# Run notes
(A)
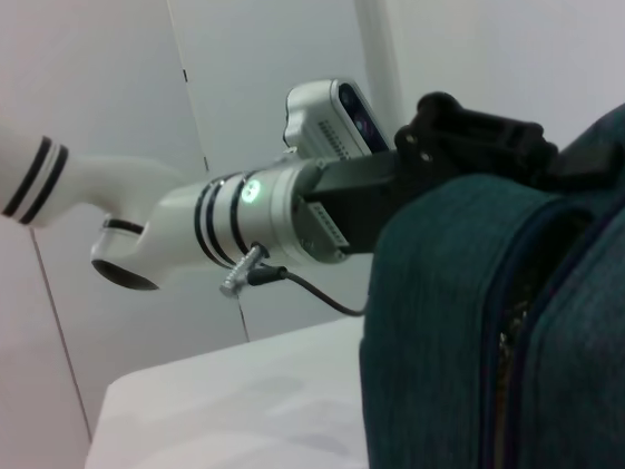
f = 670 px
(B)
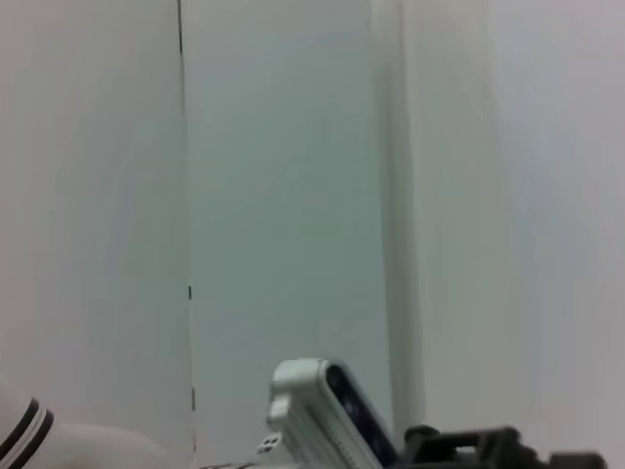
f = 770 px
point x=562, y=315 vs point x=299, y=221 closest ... Point x=562, y=315
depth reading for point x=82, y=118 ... 1.48 metres
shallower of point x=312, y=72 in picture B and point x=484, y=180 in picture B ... Point x=484, y=180 in picture B
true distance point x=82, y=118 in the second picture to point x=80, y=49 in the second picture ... 0.13 metres
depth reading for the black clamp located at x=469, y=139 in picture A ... 0.27 metres
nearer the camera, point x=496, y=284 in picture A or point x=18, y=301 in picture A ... Point x=496, y=284 in picture A
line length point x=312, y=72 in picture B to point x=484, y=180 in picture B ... 0.53 metres
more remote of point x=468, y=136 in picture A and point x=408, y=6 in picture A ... Point x=408, y=6 in picture A
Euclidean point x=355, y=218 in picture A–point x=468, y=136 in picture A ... 0.07 metres
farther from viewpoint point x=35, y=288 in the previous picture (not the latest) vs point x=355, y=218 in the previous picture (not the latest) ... Point x=35, y=288 in the previous picture (not the latest)
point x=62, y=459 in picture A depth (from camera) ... 1.39 metres
